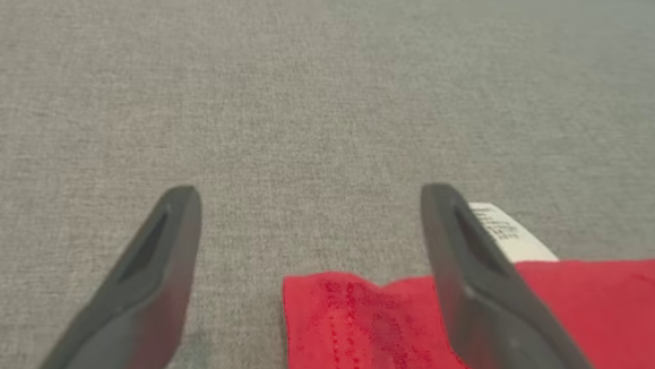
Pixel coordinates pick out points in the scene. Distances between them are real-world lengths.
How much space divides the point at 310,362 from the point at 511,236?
0.08 metres

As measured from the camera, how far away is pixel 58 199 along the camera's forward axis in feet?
0.55

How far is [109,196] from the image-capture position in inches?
6.72

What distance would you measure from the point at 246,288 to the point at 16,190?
0.08 meters

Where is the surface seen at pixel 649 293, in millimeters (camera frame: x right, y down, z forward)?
(97, 33, 166)

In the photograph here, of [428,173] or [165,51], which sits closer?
[428,173]

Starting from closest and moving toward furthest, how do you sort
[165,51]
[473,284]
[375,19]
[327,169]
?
1. [473,284]
2. [327,169]
3. [165,51]
4. [375,19]

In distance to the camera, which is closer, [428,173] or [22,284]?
[22,284]

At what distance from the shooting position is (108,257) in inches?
6.16

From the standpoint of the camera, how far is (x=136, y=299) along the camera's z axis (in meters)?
0.08

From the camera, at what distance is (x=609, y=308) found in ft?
0.53

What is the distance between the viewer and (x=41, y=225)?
160 mm

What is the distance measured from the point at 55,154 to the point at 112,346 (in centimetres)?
12.9

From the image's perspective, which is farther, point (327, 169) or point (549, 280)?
point (327, 169)

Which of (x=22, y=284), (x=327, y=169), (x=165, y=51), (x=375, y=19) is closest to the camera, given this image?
(x=22, y=284)

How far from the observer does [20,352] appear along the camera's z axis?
136mm

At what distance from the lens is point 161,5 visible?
254 mm

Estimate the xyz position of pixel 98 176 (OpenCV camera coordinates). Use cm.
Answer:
(-7.3, -0.3, 17.5)

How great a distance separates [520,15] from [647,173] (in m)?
0.13

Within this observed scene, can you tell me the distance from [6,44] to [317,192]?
0.468ft

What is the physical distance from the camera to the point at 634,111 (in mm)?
247

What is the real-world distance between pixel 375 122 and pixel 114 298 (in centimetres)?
14.9

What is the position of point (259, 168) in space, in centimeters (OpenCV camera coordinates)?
(-2.3, -0.6, 18.8)
